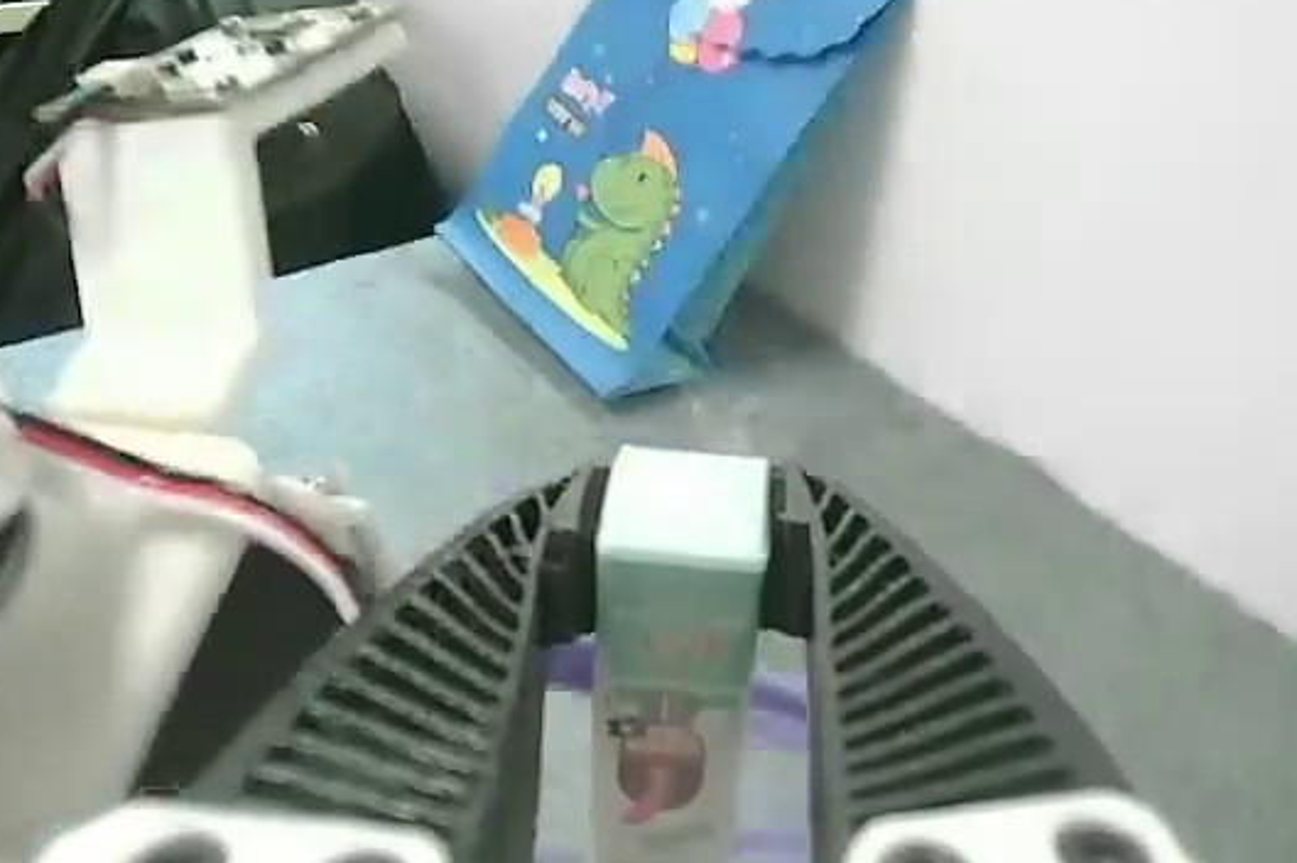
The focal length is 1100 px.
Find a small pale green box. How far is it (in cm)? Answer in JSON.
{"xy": [682, 587], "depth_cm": 11.8}
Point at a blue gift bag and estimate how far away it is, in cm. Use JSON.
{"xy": [668, 143], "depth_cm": 61.1}
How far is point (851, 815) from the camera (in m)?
0.077
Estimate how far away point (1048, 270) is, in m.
0.543
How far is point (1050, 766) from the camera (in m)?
0.080
